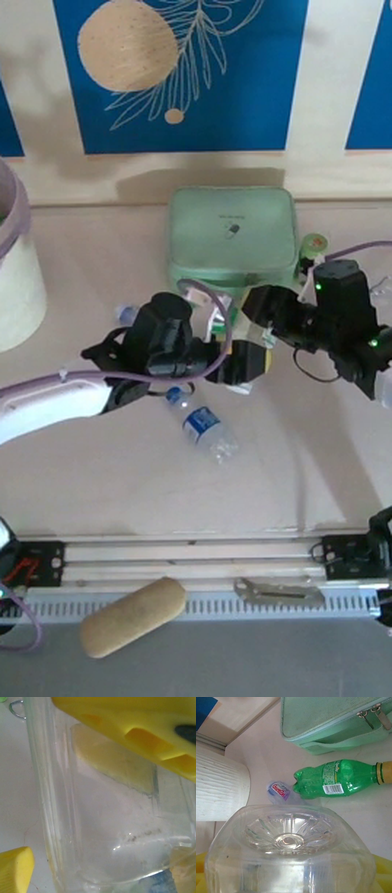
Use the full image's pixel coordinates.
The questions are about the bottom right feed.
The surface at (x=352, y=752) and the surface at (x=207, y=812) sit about 40.9 centimeters from each other.
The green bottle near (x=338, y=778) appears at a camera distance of 24.2 centimeters.
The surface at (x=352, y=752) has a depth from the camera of 29.9 centimeters.
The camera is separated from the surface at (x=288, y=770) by 41.2 centimeters.
